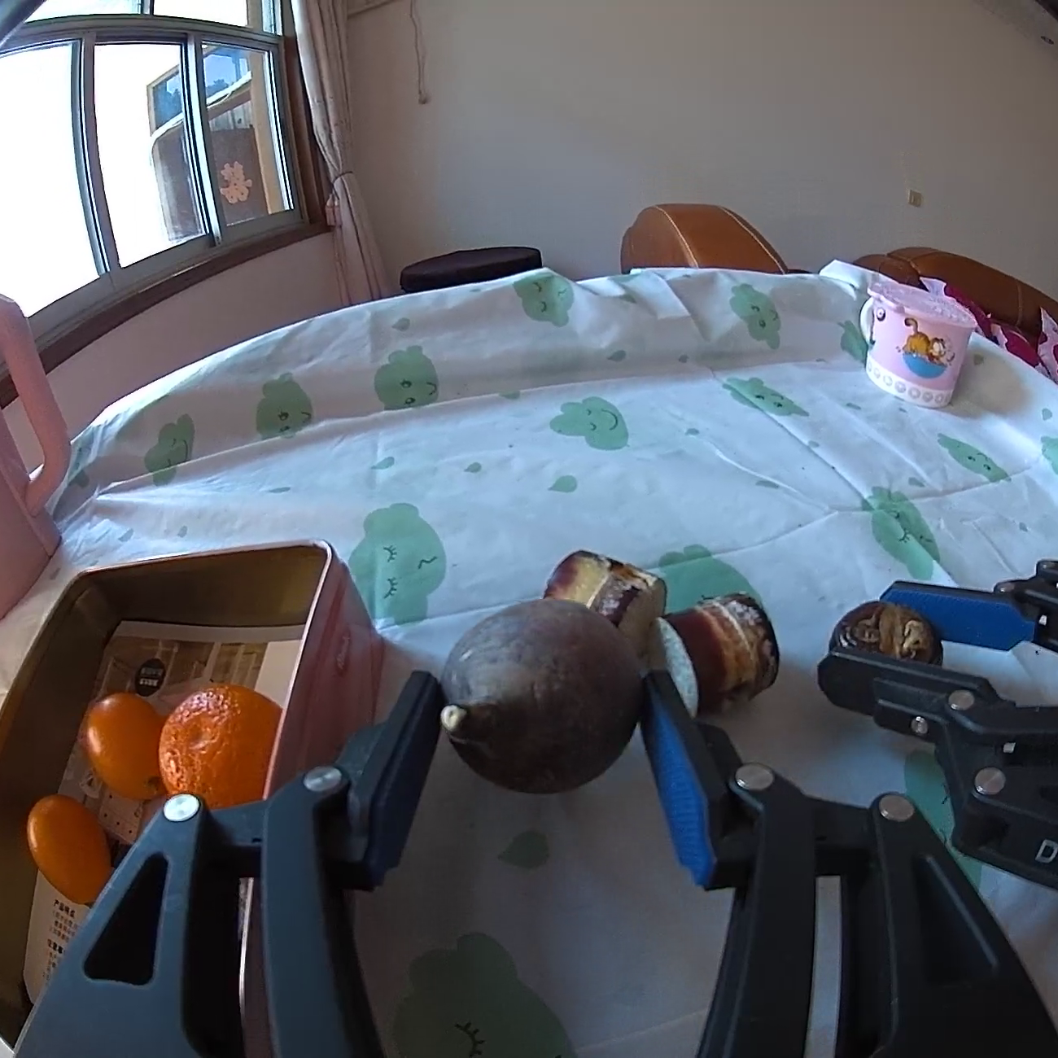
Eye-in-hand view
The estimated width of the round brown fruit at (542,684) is 2 inches.
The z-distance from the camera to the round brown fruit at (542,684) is 4 inches.
